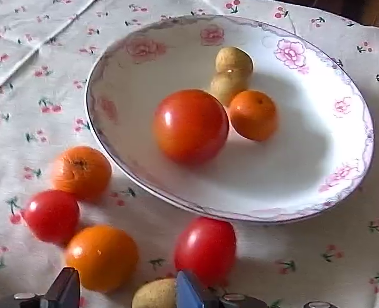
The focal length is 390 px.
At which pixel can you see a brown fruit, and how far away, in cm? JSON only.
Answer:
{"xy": [159, 305], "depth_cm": 16.4}

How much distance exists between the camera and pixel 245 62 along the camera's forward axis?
0.274 m

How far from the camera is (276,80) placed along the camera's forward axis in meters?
0.291

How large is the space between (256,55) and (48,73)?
0.164 m

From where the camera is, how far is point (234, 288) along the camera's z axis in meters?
0.196

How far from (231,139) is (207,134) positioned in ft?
0.147

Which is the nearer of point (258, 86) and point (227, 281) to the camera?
point (227, 281)

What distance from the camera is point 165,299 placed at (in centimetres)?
16.4

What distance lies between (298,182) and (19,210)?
0.167 metres

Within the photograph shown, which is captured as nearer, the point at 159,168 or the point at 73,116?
the point at 159,168

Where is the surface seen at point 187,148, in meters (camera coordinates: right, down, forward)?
(-0.001, -0.003, 0.214)

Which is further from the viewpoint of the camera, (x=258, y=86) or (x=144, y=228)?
(x=258, y=86)

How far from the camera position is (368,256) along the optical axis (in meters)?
0.214

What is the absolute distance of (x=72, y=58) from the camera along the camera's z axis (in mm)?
305

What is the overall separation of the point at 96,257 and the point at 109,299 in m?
0.029

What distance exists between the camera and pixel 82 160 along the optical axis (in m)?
0.207

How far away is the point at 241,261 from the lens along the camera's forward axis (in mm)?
207

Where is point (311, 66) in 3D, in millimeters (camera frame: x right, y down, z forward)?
(94, -67, 284)
